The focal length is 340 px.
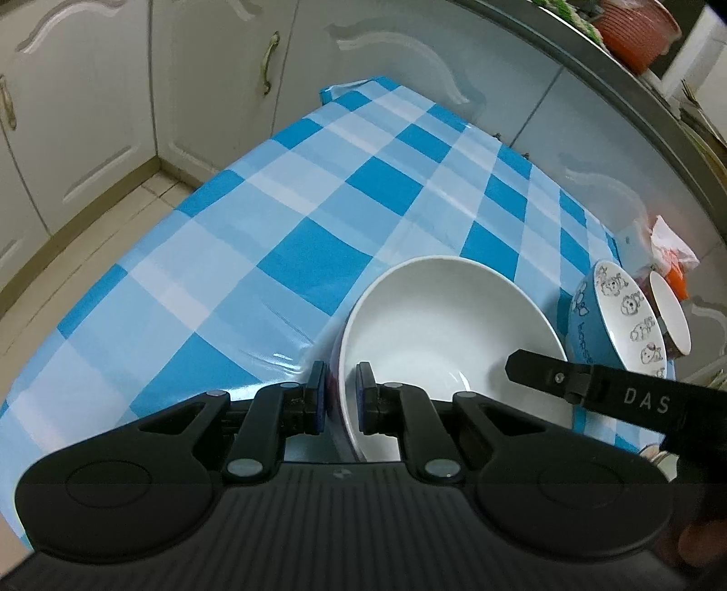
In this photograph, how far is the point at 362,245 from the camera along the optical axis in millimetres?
233

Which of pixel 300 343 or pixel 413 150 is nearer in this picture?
pixel 300 343

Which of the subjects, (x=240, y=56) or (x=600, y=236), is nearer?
(x=600, y=236)

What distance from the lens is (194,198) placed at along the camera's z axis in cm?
21.4

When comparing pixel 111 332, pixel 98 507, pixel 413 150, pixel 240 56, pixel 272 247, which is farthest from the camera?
pixel 240 56

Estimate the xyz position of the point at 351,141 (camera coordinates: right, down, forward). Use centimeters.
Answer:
(0.6, -13.7, 30.2)

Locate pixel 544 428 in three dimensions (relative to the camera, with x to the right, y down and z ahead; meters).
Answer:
(0.050, 0.036, 0.069)

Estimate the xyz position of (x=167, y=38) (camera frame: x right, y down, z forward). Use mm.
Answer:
(-406, -562, 532)

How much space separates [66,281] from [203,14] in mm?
732

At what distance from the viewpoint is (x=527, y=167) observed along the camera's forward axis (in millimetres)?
408

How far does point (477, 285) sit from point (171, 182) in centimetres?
104.5

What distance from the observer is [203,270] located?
0.188m

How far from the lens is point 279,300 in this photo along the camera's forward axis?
19.3 cm

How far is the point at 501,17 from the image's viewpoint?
0.290m

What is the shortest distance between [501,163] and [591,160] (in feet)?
0.516

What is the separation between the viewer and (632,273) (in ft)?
1.115

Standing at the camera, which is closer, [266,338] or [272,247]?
[266,338]

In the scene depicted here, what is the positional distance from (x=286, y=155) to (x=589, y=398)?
0.902 feet

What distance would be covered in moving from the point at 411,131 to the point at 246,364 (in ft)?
1.017

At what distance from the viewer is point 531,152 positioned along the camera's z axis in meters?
0.417

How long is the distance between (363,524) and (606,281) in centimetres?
30.5

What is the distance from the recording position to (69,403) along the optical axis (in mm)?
120

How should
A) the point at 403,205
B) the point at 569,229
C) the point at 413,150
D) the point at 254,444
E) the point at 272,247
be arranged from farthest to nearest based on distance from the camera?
1. the point at 569,229
2. the point at 413,150
3. the point at 403,205
4. the point at 272,247
5. the point at 254,444
